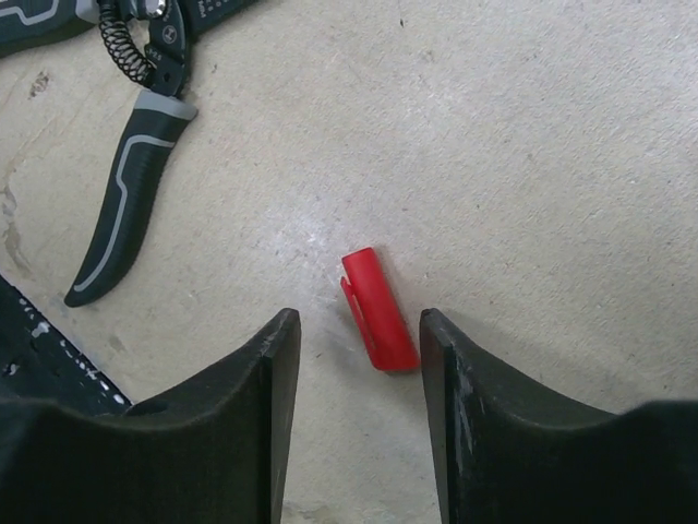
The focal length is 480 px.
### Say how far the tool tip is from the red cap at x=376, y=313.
0.014 metres

